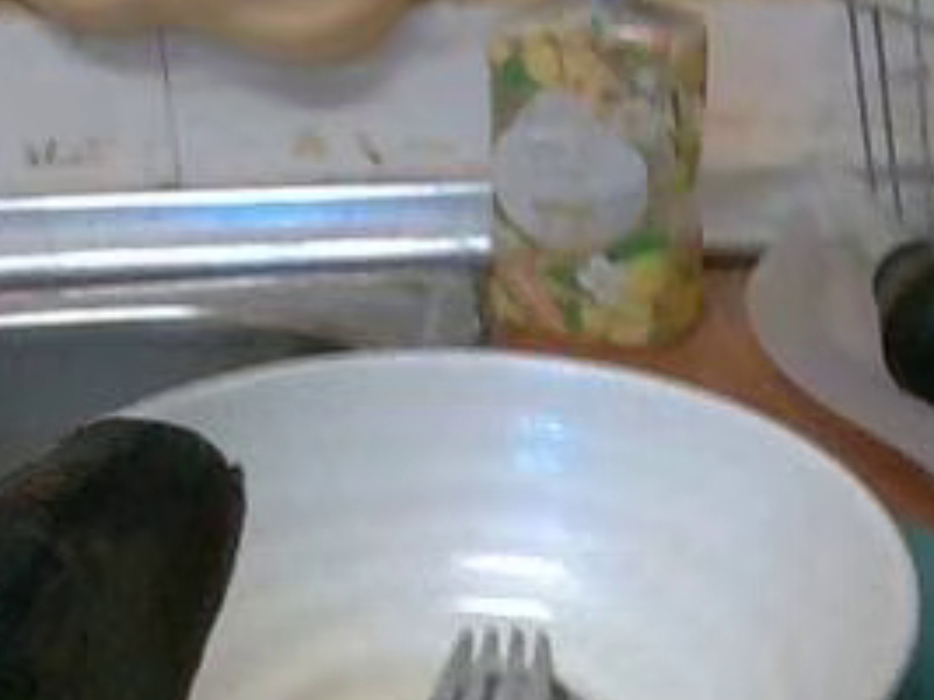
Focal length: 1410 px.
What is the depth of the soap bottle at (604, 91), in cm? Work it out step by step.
Real size ~ 7.9 cm
Edge pixels: (491, 91), (704, 91)
Size in the image = 704 - 491 = 213 px
Depth = focal length * real size / size in the image = 1410 * 7.9 / 213 = 52.3 cm
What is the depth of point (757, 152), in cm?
64.4
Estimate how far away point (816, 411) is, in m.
0.473
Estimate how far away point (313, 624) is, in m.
0.305
